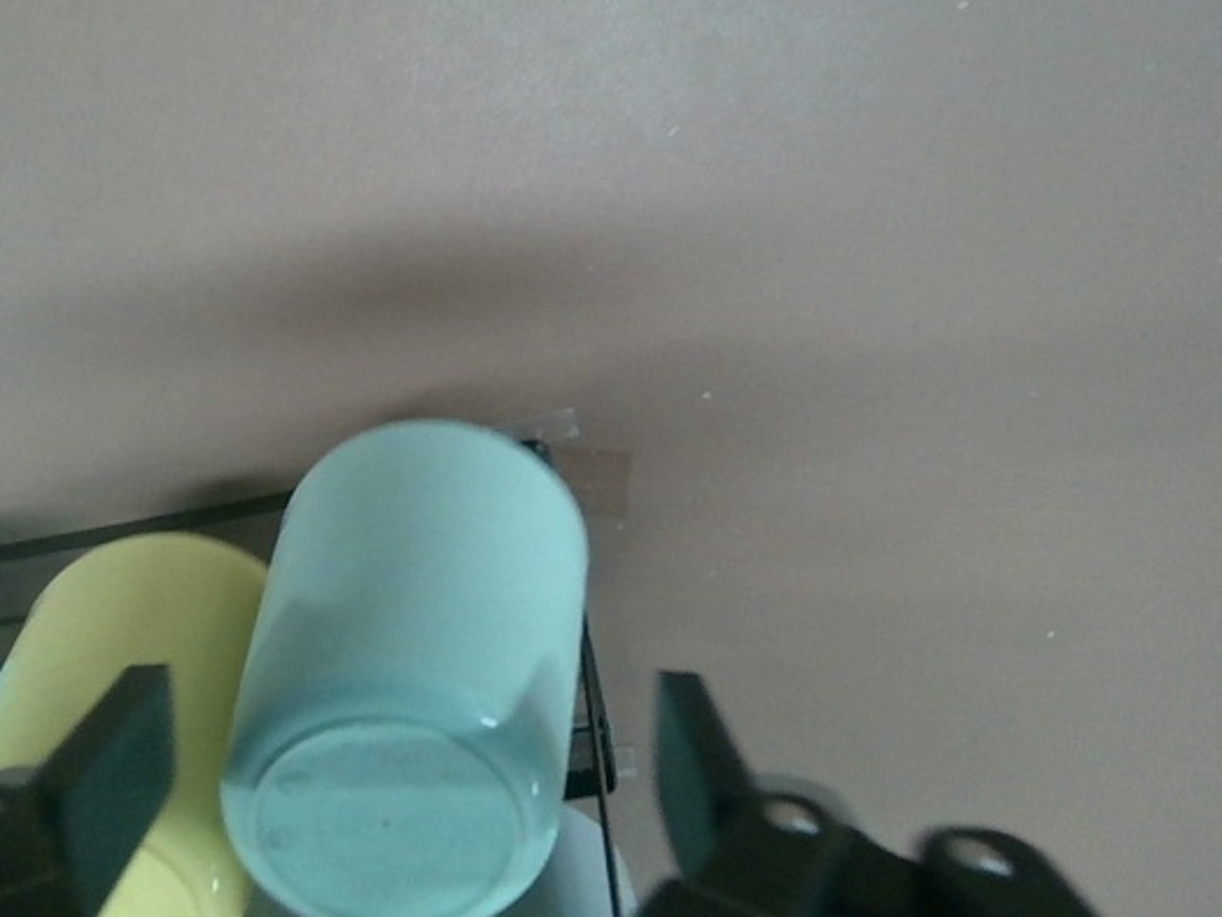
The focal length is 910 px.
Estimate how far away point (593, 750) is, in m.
0.31
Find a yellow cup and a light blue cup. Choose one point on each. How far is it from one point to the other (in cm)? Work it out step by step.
Yellow cup: pixel (162, 598), depth ≈ 19.3 cm
Light blue cup: pixel (406, 703), depth ≈ 14.6 cm
Difference across the image ≈ 5.7 cm
Depth difference = 19.3 − 14.6 = 4.7 cm
Total distance = √(difference across the image² + depth difference²) = √(5.7² + 4.7²) = 7.4 cm
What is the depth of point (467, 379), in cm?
29.2
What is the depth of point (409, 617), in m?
0.16
